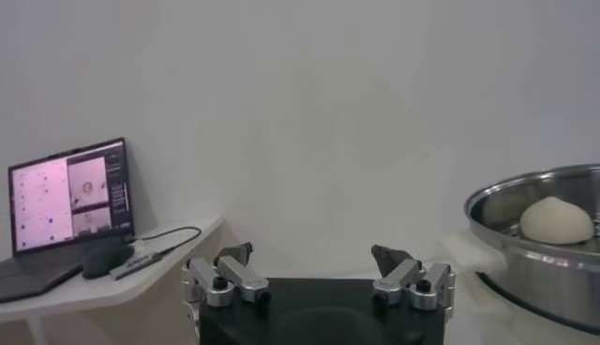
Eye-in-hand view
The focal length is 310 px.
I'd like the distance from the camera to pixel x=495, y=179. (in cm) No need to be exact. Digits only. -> 67
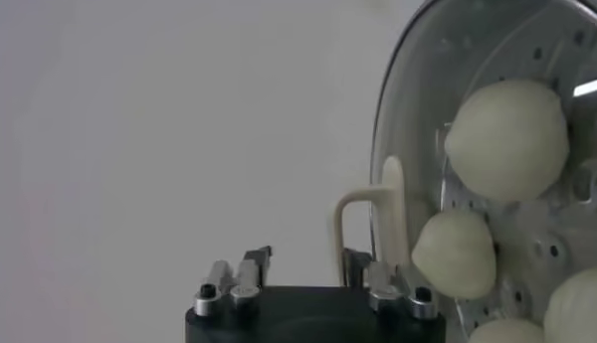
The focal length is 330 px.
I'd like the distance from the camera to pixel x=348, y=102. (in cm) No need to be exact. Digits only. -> 54
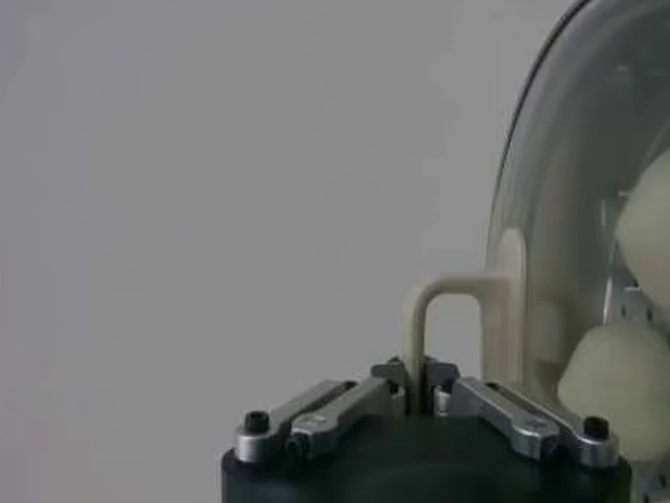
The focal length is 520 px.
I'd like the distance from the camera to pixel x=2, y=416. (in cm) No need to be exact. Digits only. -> 58
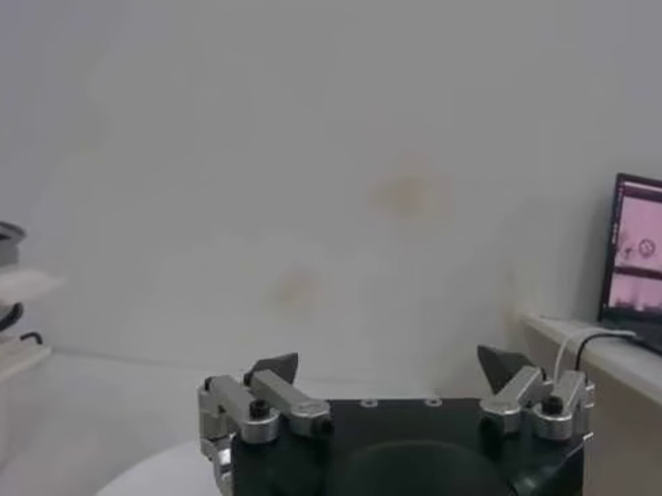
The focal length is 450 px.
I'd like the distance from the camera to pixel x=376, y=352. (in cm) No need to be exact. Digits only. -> 74
